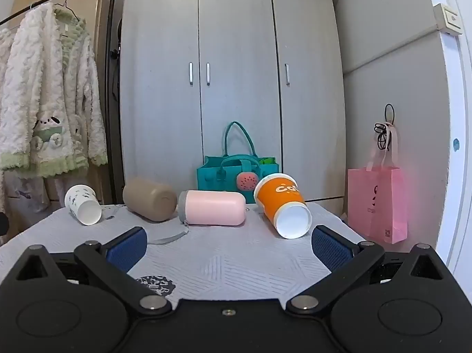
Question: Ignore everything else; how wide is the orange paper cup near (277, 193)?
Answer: 0.066 m

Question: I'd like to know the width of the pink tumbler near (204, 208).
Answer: 0.060 m

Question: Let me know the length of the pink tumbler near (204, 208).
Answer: 0.118 m

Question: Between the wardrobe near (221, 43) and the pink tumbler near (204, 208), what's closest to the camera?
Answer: The pink tumbler

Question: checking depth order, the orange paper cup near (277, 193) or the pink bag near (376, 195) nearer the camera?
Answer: The orange paper cup

